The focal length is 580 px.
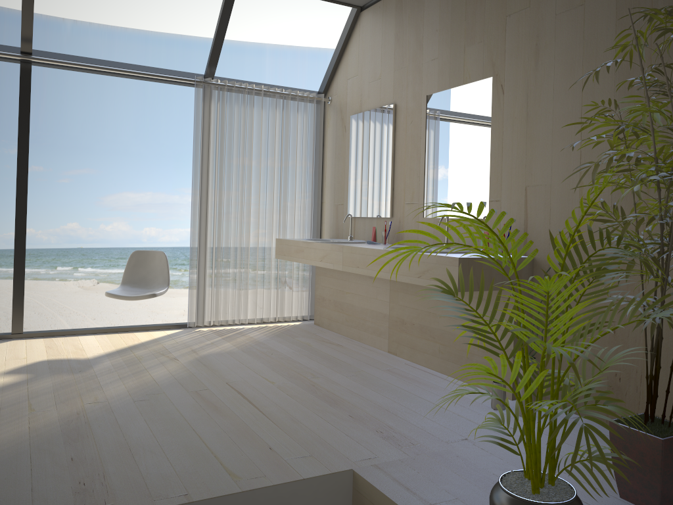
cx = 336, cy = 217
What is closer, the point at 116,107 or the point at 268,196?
the point at 268,196

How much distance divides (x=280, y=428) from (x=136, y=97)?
1326cm

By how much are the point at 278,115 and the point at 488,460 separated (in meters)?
3.59

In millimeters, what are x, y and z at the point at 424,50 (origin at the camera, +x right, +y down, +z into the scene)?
(628, -1184, 4136)

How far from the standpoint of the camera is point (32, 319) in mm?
13474

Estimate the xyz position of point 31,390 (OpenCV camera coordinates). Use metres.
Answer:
(-1.60, 0.91, 3.06)

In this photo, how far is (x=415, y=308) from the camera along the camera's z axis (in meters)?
3.93

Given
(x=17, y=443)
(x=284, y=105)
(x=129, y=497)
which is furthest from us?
(x=284, y=105)

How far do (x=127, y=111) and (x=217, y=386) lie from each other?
12465 mm

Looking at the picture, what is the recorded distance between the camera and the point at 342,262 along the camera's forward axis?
4011 mm

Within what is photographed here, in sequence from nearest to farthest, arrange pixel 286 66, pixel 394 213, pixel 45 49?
pixel 394 213, pixel 45 49, pixel 286 66

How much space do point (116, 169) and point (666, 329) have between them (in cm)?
1364

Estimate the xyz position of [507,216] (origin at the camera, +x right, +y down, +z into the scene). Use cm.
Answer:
(100, -1, 339)

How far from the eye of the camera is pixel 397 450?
2.41 m

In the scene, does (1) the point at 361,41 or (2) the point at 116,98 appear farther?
(2) the point at 116,98

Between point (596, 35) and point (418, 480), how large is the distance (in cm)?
225

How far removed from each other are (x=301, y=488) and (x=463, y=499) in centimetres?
57

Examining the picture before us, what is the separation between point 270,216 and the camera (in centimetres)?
514

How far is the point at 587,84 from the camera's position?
294cm

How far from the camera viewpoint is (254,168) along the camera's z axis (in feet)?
16.7

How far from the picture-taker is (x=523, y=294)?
10.4ft

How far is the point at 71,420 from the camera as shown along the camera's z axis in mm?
2645

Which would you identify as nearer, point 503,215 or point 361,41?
point 503,215
